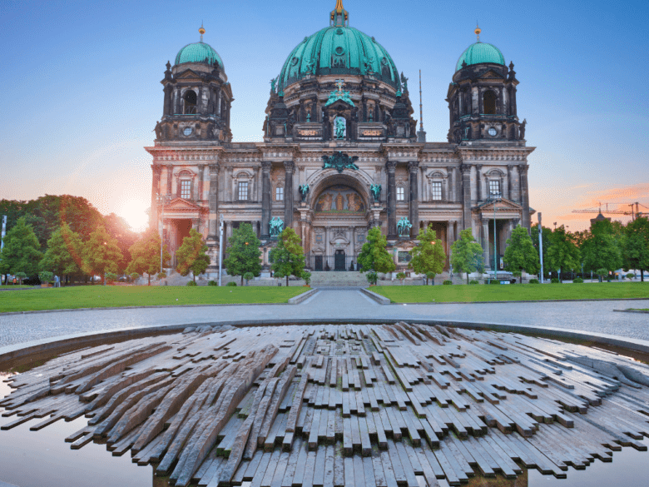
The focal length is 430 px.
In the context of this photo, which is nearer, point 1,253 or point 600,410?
point 600,410

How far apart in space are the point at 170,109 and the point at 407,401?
59.7 meters

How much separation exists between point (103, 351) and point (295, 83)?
62.9 m

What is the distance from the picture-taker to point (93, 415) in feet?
16.3

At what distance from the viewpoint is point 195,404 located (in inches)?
185

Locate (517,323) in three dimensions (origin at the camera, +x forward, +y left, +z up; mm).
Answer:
(11816, -5448, -2252)

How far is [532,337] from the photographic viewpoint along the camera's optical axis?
30.7 feet

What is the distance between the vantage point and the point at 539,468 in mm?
3515

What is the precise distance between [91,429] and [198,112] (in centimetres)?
5704

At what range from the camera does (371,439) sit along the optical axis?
159 inches

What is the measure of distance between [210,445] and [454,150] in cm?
5662

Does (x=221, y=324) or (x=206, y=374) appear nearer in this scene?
(x=206, y=374)

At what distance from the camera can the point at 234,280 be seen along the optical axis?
49.1 m

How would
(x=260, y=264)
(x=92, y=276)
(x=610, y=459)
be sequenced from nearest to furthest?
(x=610, y=459)
(x=260, y=264)
(x=92, y=276)

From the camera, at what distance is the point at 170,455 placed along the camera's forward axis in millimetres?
3694

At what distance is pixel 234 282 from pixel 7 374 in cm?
3671

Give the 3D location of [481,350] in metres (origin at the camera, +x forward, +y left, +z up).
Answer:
(7.42, -2.78, -1.90)

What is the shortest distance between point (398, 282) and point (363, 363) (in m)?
40.9

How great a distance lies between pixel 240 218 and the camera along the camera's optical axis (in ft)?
182

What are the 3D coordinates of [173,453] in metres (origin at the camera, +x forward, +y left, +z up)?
(3.73, 1.30, -1.81)

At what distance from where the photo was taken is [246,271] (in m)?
44.1

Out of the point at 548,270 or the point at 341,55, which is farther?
the point at 341,55

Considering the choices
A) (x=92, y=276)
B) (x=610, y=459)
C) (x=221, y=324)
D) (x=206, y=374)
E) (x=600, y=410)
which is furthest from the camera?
(x=92, y=276)
